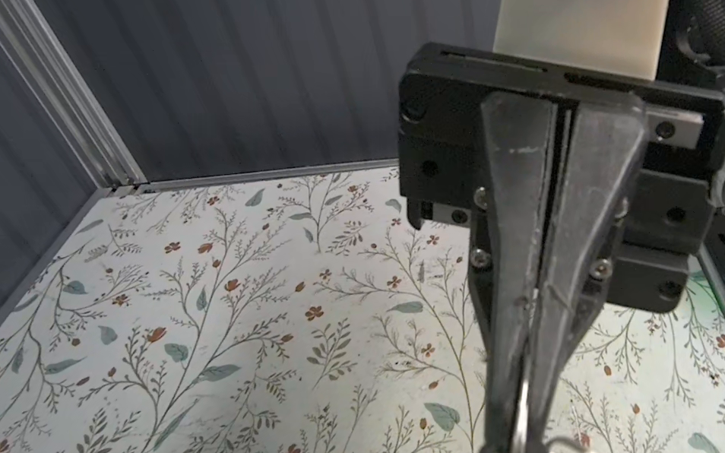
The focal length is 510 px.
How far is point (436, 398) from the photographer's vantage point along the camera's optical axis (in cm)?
43.6

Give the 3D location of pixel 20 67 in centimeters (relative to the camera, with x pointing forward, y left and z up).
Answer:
(72.8, 38.4, 18.1)

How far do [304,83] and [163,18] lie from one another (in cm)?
16.8

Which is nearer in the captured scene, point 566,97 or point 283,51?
point 566,97

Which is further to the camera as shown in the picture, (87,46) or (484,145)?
(87,46)

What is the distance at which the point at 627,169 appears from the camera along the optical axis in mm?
116

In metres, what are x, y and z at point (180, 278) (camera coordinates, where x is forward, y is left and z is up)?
(0.628, 0.180, -0.048)

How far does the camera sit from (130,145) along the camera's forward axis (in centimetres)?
82.3

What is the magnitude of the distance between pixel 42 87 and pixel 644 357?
2.459 ft

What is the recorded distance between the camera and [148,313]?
603 mm

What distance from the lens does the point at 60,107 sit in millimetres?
766

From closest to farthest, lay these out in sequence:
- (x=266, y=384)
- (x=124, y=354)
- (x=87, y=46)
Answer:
(x=266, y=384) < (x=124, y=354) < (x=87, y=46)

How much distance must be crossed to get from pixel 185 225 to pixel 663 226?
2.020 feet

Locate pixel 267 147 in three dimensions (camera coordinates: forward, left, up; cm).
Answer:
(78.5, 12.3, 10.7)

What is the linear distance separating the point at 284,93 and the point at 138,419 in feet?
1.260

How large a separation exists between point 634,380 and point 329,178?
0.431 metres

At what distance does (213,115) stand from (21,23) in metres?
0.208

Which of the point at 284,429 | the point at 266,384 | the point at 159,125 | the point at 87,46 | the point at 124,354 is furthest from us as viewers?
the point at 159,125

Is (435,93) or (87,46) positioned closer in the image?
(435,93)

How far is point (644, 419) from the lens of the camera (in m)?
0.366

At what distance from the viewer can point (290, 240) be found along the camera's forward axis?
24.58 inches

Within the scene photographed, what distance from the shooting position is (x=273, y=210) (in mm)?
671

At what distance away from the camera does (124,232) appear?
0.709 metres
